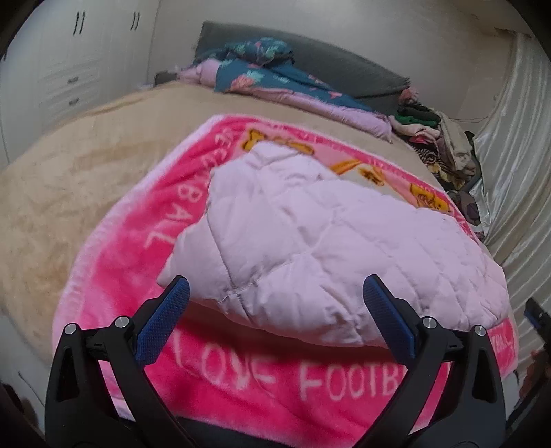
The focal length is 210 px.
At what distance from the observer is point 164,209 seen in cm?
29.5

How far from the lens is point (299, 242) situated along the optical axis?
19.3 centimetres

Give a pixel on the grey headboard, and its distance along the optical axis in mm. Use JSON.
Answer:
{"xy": [344, 65], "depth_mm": 1565}

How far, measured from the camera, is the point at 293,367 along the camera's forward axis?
0.187 m

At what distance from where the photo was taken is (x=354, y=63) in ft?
5.084

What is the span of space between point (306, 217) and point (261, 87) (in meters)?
1.194

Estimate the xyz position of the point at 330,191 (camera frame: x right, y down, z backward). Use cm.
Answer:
(7.1, -3.6, -26.5)

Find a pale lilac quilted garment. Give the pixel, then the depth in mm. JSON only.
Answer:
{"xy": [310, 241], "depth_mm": 201}

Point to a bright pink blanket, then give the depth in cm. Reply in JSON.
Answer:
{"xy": [114, 276], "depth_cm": 19.4}

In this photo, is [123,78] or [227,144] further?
[123,78]

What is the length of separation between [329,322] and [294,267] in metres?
0.055

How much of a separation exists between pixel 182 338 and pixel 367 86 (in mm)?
2254

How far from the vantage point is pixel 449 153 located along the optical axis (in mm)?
1317

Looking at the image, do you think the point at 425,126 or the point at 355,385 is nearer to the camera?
the point at 355,385

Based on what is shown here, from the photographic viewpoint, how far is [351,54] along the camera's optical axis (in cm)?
154.9

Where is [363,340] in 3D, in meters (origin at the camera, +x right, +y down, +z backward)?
(0.084, 0.114, -0.164)

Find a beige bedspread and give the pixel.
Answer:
(69, 179)

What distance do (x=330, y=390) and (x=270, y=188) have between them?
0.248 m

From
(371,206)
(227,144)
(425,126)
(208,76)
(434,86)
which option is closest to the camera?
(371,206)

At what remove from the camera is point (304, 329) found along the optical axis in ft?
0.501

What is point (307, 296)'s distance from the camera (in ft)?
0.513
